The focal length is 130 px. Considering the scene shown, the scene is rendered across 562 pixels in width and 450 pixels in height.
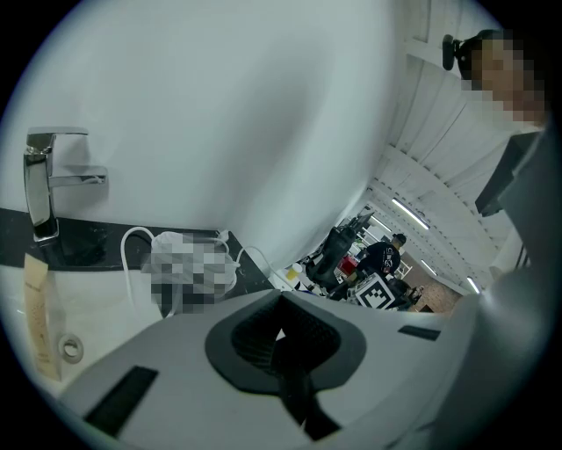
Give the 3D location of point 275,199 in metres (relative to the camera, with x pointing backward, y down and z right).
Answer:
(-0.919, -0.189, -0.059)

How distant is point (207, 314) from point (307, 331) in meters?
0.064

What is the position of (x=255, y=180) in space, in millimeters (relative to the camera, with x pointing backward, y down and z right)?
(-692, -252, -151)

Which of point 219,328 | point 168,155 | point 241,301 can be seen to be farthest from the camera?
point 168,155

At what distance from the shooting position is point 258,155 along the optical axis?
0.596 m

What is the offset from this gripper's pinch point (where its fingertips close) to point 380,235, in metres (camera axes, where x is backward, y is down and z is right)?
(-4.776, 0.336, 4.096)

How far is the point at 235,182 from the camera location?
2.005 ft

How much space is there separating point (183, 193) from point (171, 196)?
4.7cm

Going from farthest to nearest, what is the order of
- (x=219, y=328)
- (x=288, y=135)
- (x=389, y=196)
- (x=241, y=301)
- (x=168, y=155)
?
(x=389, y=196)
(x=288, y=135)
(x=168, y=155)
(x=241, y=301)
(x=219, y=328)

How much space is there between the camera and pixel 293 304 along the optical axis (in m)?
0.089

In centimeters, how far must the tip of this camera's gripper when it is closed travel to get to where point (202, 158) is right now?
54.9

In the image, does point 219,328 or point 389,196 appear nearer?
point 219,328

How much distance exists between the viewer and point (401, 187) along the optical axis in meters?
3.577

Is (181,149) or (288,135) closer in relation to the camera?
(181,149)

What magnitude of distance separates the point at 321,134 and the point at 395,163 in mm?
3924

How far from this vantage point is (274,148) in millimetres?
636

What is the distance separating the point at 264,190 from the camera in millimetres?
787

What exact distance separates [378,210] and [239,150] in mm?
5972

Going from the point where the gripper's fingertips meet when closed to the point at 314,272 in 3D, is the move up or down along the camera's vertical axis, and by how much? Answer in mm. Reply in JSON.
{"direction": "down", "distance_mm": 781}

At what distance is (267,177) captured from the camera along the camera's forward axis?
73.5cm

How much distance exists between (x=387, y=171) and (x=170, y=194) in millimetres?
5261

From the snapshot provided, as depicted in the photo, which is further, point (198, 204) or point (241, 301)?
point (198, 204)

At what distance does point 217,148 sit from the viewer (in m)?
0.445

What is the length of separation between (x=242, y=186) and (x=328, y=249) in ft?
6.893

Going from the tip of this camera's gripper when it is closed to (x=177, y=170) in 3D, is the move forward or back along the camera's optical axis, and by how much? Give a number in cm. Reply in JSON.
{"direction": "forward", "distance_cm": 28.0}

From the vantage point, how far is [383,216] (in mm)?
4800

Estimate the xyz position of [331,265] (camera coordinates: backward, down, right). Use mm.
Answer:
(-2224, 693, 846)
